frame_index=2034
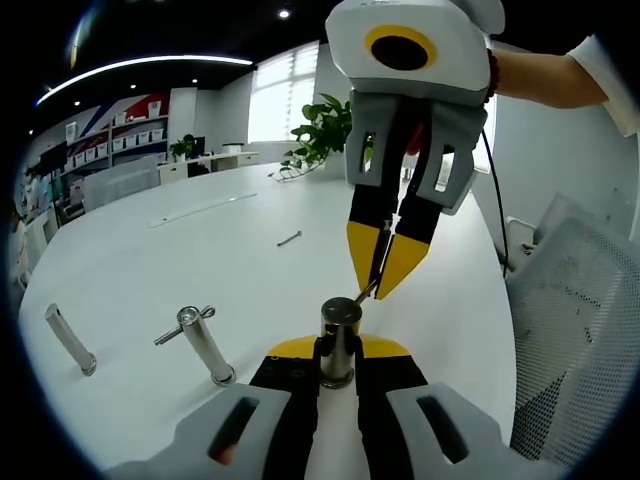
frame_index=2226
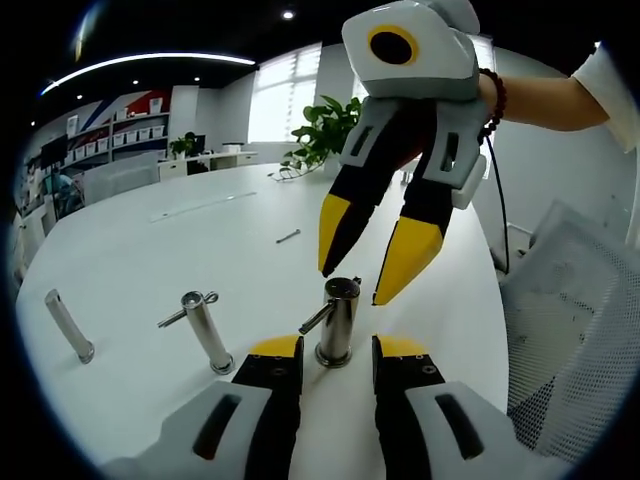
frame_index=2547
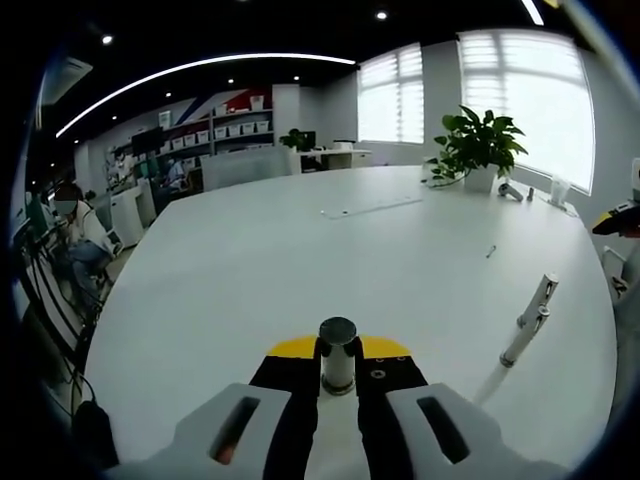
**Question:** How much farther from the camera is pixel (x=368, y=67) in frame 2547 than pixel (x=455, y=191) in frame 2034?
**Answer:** 296.4 centimetres.

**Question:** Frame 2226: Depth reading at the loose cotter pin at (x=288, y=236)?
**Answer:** About 30.6 centimetres.

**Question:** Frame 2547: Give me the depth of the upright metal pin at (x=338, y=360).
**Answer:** About 10.7 centimetres.

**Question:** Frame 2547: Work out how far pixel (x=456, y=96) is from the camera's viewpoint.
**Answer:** About 186.0 centimetres.

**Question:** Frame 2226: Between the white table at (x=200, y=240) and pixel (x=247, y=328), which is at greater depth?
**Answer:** The white table at (x=200, y=240).

